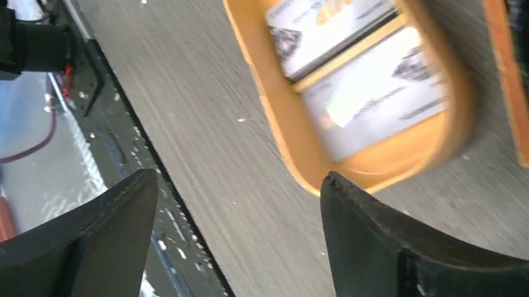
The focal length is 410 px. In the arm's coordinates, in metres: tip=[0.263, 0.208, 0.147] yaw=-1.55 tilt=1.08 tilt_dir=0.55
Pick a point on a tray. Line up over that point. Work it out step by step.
Tray: pixel (495, 38)
Where the gripper would land: (386, 157)
Gap right in the image ≈ 0.064 m
Gap up in the image ≈ 0.055 m
Image right, in the arm's axes = (cos(yaw), sin(yaw)) = (cos(-1.55), sin(-1.55)) = (0.021, -1.000)
Image up, in the arm's axes = (-sin(yaw), cos(yaw)) = (1.000, 0.021)
Move = gap right * image right + gap up * image up = 0.064 * (0.021, -1.000) + 0.055 * (1.000, 0.021) = (0.056, -0.063) m
Target = tip + move = (0.263, 0.208) + (0.056, -0.063) = (0.319, 0.145) m
Distance to move = sqrt(0.056^2 + (-0.063)^2) = 0.084 m
Lined up before moving (within 0.02 m)? 0.084 >= 0.02, so no
